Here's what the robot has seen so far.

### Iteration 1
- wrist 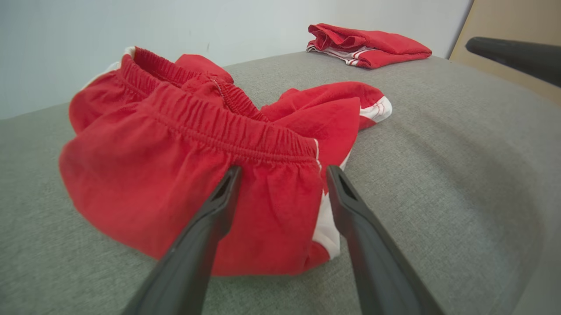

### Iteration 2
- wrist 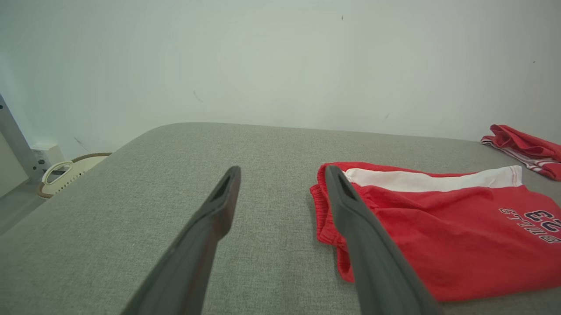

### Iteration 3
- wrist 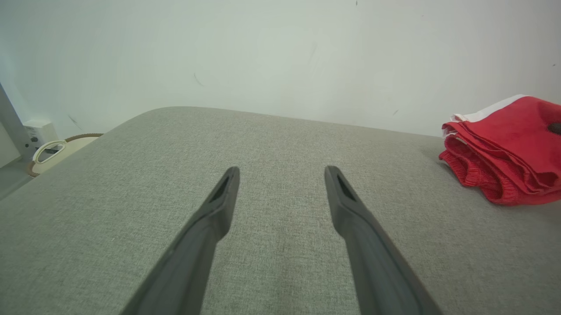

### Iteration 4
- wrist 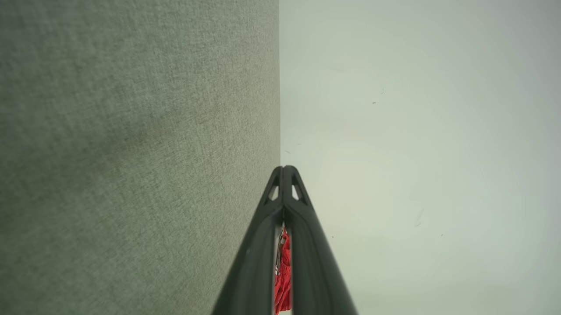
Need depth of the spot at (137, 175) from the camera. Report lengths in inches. 4.3 in
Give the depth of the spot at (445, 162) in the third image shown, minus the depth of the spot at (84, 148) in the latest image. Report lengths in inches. 9.0 in
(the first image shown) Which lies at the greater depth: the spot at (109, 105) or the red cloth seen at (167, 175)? the spot at (109, 105)
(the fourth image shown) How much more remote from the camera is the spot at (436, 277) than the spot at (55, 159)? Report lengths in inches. 18.5 in
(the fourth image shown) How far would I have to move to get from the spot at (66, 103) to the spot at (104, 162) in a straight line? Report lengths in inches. 1.1 in
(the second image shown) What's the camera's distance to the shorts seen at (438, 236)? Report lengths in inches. 7.2 in
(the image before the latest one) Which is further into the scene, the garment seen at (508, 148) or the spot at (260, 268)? the garment seen at (508, 148)
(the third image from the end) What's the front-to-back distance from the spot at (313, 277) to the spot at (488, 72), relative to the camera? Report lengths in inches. 14.0 in
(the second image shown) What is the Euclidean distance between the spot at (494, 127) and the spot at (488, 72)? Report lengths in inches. 8.5 in
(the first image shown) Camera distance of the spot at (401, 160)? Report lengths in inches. 6.9 in
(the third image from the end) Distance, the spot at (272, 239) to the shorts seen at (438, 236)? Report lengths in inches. 5.9 in
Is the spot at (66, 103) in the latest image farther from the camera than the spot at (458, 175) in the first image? no
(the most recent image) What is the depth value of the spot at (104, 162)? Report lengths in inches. 3.6 in
